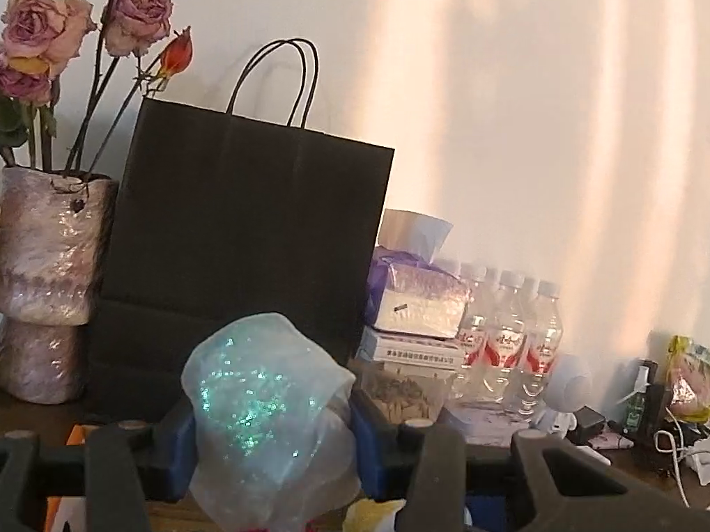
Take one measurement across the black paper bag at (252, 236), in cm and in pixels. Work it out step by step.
Physical size: about 25.0 cm
Edge pixels: (115, 212), (370, 258)
Size in the image = sqrt((370 - 115)^2 + (258 - 212)^2) = 259 px
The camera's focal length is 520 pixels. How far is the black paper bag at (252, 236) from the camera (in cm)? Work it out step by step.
Depth = focal length * physical size / size in the image = 520 * 25.0 / 259 = 50.2 cm
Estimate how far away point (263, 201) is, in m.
0.496
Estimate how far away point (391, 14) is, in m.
0.584
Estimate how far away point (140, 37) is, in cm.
39.1
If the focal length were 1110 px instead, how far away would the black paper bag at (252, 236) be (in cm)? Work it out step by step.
Depth = focal length * physical size / size in the image = 1110 * 25.0 / 259 = 107.1 cm
